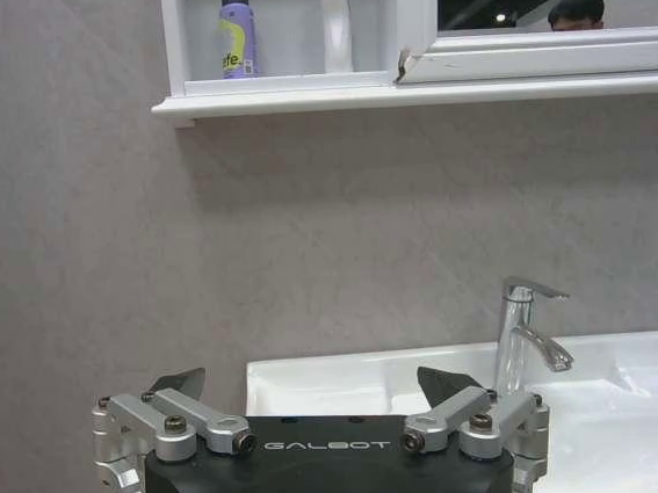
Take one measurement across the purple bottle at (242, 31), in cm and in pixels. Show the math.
Physical size ≈ 4.1 cm
Edges: (222, 33), (254, 31)
Size in pixels = √((254 - 222)² + (33 - 31)²) = 32 px
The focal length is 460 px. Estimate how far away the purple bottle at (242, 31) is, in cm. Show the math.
Distance from the camera = focal length · physical size / size in pixels = 460 · 4.1 / 32 = 58.9 cm
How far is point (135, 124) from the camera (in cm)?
65.5
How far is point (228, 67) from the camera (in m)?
0.58
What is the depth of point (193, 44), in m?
0.63
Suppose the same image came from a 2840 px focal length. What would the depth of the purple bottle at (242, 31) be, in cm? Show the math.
Distance from the camera = focal length · physical size / size in pixels = 2840 · 4.1 / 32 = 363.9 cm
